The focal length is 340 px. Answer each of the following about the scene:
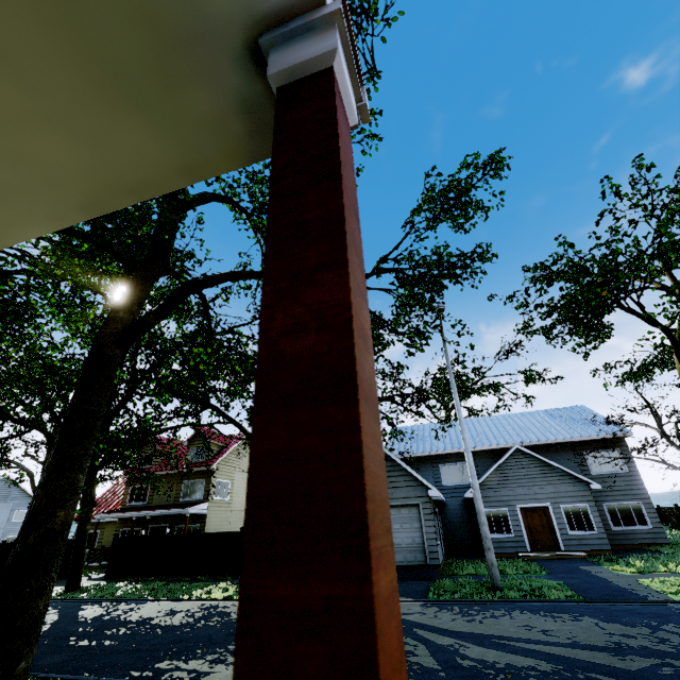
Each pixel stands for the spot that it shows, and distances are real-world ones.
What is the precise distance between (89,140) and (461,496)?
25876mm

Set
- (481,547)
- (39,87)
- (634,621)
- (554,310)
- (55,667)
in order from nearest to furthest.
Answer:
(39,87)
(55,667)
(634,621)
(554,310)
(481,547)

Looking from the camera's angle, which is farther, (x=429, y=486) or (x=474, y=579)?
(x=429, y=486)

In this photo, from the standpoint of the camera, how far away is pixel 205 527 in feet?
78.5

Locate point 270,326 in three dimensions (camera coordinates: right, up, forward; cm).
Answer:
(-9, 2, 45)

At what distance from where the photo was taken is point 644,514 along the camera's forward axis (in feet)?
64.3

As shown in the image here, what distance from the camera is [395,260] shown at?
1331 cm

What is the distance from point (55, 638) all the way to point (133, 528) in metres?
16.8

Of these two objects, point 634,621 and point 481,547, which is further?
point 481,547

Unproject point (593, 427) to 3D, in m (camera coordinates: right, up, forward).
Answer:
(16.90, -5.85, 22.67)

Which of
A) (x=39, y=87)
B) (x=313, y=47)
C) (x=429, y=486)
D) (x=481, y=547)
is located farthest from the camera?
(x=481, y=547)

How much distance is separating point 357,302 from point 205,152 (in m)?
0.91

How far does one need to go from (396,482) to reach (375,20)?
688 inches

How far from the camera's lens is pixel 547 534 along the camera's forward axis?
59.7 ft

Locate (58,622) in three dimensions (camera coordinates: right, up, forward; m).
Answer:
(-8.87, -8.91, 10.73)

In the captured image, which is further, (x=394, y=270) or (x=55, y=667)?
(x=394, y=270)

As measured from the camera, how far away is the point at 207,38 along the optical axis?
2.67 ft

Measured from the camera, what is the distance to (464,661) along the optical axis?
6.26 metres

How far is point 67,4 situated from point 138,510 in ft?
98.5

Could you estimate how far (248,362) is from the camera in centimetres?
1497

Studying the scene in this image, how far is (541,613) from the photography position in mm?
8938

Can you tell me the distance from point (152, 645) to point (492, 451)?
21.3 metres

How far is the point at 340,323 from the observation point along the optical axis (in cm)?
42
